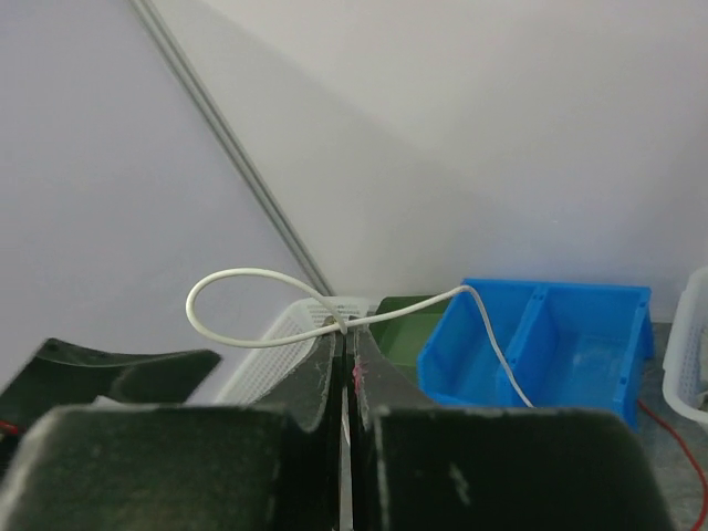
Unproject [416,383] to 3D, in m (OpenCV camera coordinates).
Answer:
(0.117, 0.211, 0.781)

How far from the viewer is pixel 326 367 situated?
0.098 meters

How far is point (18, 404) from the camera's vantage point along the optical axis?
0.853 feet

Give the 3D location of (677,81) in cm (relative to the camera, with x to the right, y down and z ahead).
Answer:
(38.5, -21.9, 50.6)

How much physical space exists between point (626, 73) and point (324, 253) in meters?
0.717

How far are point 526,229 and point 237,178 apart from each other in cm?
62.5

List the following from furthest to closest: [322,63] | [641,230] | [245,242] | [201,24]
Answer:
[245,242], [201,24], [322,63], [641,230]

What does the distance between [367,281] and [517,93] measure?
574 mm

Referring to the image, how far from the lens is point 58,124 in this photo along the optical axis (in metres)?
0.717

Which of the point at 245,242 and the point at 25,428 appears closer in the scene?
the point at 25,428

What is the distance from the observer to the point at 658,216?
61.9 centimetres

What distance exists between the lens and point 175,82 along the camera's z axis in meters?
0.873

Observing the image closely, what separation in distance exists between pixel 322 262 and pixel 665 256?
0.717m

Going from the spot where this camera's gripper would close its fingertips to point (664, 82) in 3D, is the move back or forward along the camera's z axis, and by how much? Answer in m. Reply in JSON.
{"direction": "forward", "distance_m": 0.363}

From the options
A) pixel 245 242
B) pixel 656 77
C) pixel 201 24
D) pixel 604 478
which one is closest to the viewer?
pixel 604 478

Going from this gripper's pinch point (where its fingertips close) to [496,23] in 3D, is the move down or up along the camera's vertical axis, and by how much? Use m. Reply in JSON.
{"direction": "up", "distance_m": 0.339}

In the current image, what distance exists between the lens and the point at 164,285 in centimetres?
85.2

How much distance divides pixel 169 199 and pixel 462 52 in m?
0.605

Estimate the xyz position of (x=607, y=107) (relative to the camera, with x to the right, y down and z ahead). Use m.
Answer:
(0.335, -0.208, 0.560)

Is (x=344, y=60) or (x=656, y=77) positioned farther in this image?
(x=344, y=60)

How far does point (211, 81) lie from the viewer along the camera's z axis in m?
0.869

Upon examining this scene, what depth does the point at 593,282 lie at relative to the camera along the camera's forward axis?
749 millimetres

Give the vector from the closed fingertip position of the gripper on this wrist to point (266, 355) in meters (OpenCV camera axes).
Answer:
(-0.199, 0.188, 0.863)

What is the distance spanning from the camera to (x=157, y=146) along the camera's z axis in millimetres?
845

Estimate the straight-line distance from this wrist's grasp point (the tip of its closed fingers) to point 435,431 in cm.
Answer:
11.7

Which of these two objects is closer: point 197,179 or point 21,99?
point 21,99
